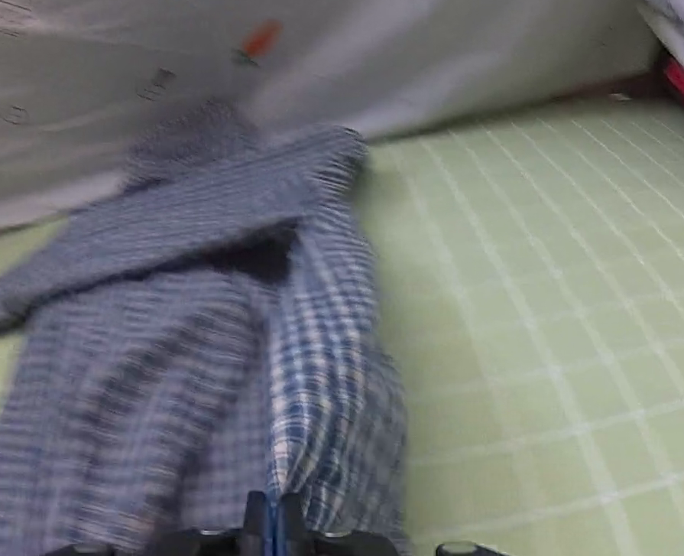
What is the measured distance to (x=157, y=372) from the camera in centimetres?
35.2

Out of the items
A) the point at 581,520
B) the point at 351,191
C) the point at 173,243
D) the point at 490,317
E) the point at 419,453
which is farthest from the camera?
the point at 351,191

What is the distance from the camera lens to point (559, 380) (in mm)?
330

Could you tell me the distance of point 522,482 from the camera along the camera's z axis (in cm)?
27.6

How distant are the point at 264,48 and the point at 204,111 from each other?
0.11 m

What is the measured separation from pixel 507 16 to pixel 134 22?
40.2 centimetres

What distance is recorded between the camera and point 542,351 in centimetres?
35.2

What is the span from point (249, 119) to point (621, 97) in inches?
18.97

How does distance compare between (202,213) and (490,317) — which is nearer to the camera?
(490,317)

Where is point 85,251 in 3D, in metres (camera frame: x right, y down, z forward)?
(-0.240, -0.030, 0.499)

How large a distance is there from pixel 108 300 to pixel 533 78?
1.689ft

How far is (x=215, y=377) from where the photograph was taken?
0.36 m

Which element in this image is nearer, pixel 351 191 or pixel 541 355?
pixel 541 355

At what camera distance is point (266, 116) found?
26.01 inches

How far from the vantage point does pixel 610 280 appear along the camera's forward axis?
399 millimetres

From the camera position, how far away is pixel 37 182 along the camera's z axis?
0.69 metres

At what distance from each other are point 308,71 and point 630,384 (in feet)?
1.56

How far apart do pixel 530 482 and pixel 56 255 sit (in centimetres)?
46.8

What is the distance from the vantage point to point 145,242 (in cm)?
48.3

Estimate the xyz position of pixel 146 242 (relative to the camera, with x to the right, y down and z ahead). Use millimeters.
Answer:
(-171, -35, 482)

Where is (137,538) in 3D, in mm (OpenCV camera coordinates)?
(-104, 132, 256)

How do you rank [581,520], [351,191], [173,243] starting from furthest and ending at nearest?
[351,191] → [173,243] → [581,520]
